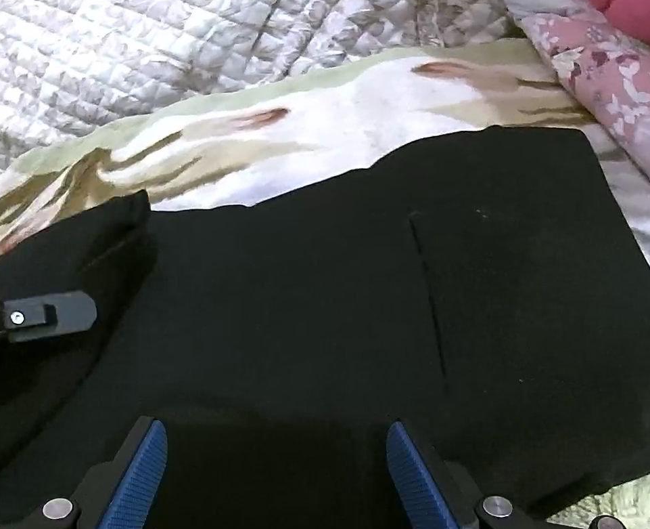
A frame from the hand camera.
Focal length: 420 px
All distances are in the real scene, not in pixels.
**Question:** How long would a straight line from the point at [481, 81] to the point at [181, 256] be?
**Answer:** 29cm

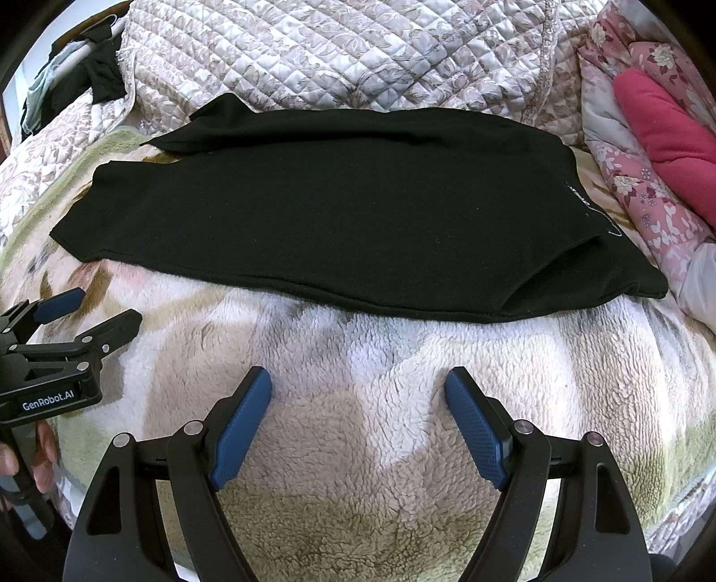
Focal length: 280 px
**Question:** How long would a straight line from the point at [213, 320] to the point at [366, 465] be?
**Answer:** 10cm

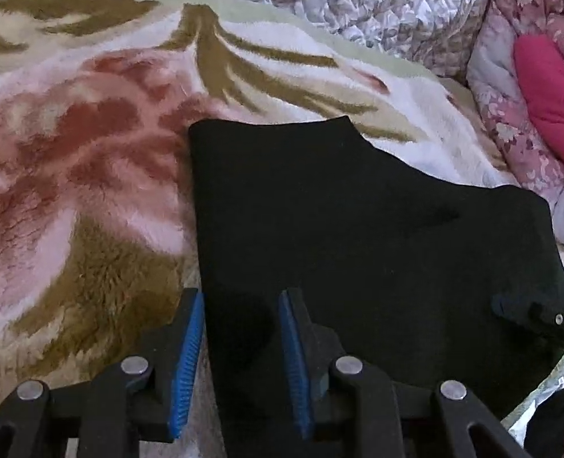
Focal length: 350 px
**Question:** How long would a straight line from the point at [443, 241] to the point at [488, 150] be?
**Answer:** 32cm

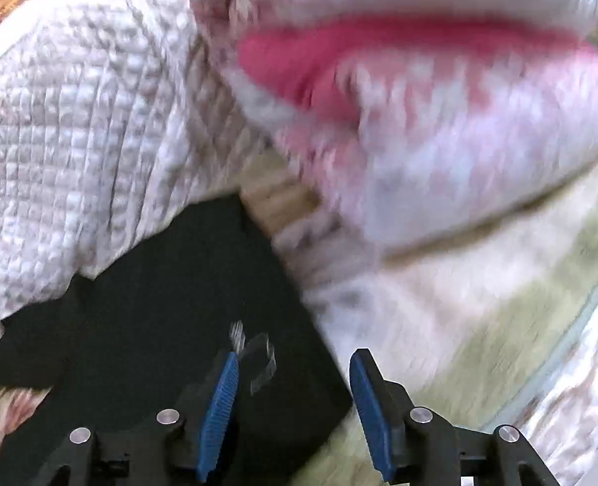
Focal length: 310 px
**Question:** How long would a straight line from the point at [117, 388] to the point at [304, 243] be?
**Answer:** 22cm

